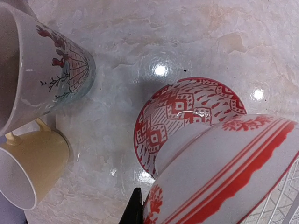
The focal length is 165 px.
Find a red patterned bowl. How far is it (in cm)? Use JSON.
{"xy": [179, 106], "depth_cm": 13.6}
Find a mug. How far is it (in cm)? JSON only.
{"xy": [44, 77], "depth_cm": 8.8}
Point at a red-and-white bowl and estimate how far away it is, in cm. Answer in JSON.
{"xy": [224, 168], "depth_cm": 5.2}
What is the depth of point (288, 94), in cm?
19.2
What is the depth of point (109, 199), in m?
0.23
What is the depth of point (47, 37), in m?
0.09
